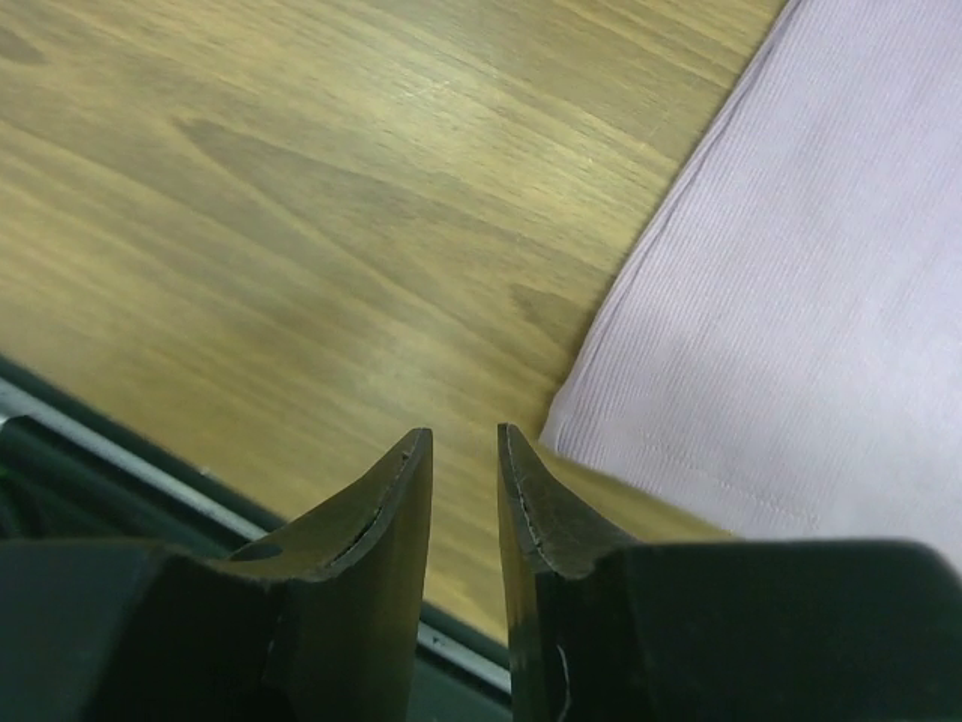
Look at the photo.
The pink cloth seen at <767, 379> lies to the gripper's right.
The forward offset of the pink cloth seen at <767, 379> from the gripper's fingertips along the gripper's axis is 3.3 cm.
